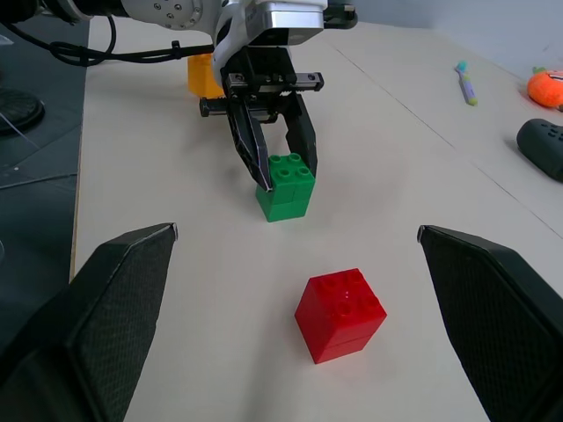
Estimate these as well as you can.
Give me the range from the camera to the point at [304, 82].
I'd say 26.8 cm.
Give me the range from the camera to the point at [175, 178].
I'd say 27.0 cm.
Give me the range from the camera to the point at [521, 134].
I'd say 43.2 cm.
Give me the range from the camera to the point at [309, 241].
I'd say 25.0 cm.
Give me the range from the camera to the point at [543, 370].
I'd say 5.7 cm.
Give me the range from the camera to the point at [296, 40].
I'd say 23.5 cm.
